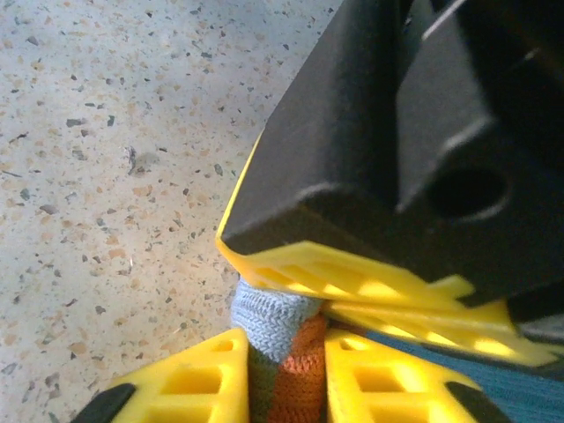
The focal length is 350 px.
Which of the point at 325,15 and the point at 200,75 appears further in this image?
the point at 325,15

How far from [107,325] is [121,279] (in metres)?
0.01

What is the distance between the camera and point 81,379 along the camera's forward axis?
91 millimetres

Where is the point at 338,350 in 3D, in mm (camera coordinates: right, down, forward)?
(12, 29, 75)

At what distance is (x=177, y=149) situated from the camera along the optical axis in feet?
0.39

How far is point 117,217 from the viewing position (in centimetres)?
10.6

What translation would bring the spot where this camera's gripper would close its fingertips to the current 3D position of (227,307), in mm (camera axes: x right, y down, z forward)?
(-19, -6, 16)

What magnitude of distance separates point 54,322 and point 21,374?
1.3 centimetres

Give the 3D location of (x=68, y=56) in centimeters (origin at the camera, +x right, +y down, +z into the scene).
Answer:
(-7.2, -5.3, 11.5)

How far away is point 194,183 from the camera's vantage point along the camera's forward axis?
0.381 feet

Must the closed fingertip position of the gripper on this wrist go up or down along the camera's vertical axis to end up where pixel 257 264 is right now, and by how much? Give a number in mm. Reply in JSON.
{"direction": "up", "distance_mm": 26}

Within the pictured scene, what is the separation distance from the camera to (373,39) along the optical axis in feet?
0.17

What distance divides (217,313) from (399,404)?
6.3cm

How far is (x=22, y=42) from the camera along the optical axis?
111 mm

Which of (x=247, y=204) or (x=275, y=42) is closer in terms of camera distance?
(x=247, y=204)

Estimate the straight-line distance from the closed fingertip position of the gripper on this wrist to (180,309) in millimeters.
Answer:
35

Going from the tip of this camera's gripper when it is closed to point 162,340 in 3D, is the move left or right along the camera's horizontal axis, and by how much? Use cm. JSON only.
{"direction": "left", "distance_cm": 3.7}

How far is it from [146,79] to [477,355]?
0.13 meters

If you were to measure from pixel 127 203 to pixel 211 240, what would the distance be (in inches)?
1.13

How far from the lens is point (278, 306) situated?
8.3 cm

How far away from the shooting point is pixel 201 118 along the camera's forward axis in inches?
4.88

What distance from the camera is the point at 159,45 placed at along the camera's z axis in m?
0.13

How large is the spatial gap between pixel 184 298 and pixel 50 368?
38 mm

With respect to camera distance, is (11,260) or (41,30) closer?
(11,260)

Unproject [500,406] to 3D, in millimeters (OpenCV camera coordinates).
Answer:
(82, 72, 128)

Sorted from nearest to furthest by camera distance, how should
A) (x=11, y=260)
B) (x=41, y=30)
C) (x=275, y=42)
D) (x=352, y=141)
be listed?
1. (x=352, y=141)
2. (x=11, y=260)
3. (x=41, y=30)
4. (x=275, y=42)

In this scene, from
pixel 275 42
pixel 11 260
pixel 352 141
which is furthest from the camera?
pixel 275 42
